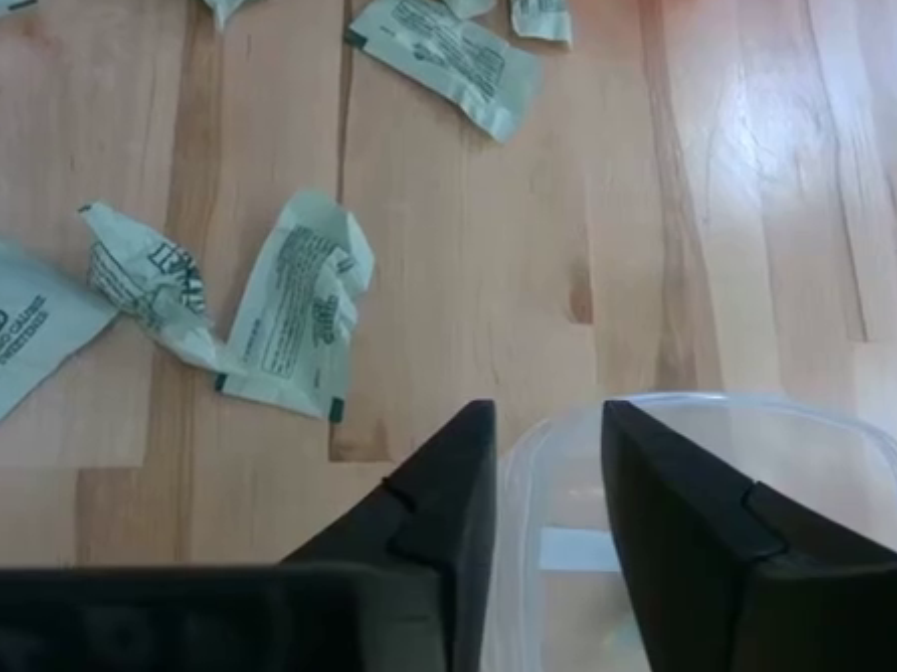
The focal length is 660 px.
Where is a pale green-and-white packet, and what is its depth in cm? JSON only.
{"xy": [310, 278], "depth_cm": 17.5}
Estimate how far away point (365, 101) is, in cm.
20.0
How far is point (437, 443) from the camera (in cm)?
8.8
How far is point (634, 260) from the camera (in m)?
0.23
